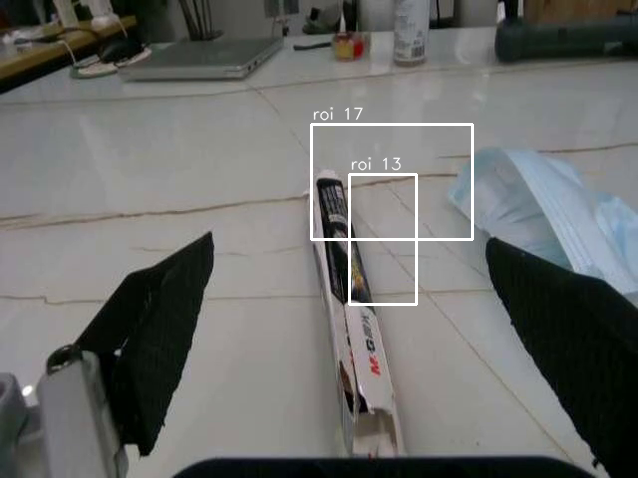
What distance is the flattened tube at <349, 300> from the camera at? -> 18.7 cm.
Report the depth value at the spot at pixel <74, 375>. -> 6.2 cm.
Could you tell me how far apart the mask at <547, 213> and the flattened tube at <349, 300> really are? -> 11.7 cm.
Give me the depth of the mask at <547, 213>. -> 18.0 cm.
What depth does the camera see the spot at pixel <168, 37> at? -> 281.1 cm.
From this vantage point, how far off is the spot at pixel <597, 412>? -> 7.5 cm.
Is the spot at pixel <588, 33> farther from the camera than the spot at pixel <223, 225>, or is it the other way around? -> The spot at pixel <588, 33>.
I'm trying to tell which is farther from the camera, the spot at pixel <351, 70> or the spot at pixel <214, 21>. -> The spot at pixel <214, 21>.
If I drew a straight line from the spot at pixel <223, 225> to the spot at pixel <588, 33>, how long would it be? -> 54.0 cm.
